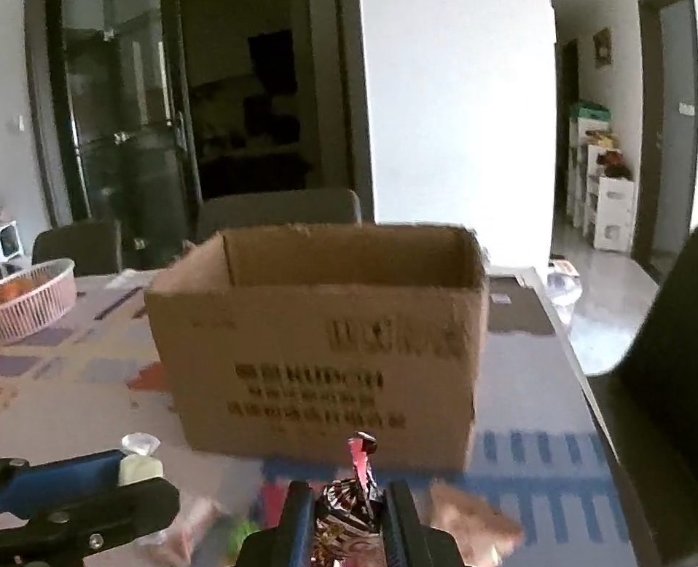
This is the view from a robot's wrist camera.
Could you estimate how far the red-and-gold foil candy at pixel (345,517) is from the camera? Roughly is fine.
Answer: 11 centimeters or so.
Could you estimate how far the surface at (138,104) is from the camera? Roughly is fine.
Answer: 168 centimeters or so.
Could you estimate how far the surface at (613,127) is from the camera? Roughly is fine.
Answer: 330 centimeters or so.
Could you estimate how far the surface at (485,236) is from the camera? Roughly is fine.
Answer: 146 centimeters or so.
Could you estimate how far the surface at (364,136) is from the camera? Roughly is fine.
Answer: 143 centimeters or so.
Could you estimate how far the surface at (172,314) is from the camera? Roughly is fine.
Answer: 29 centimeters or so.
